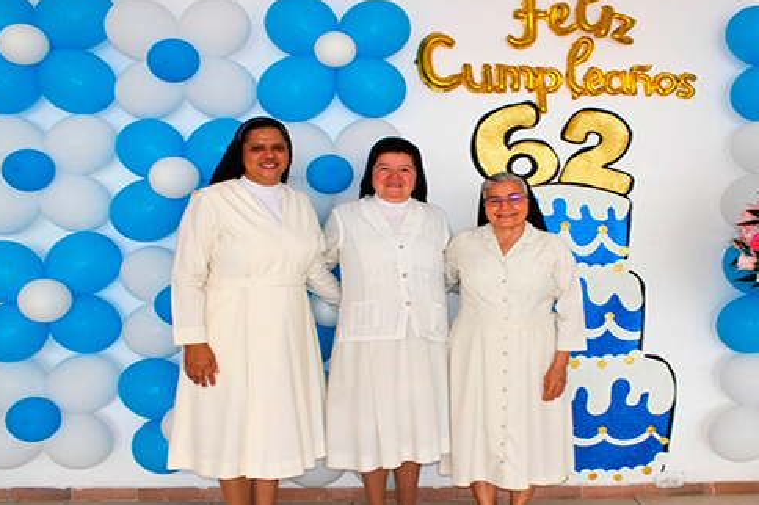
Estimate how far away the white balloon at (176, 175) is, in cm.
330.7
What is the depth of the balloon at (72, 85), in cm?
342.4
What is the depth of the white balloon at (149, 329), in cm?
347.2
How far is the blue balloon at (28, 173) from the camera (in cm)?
333.2
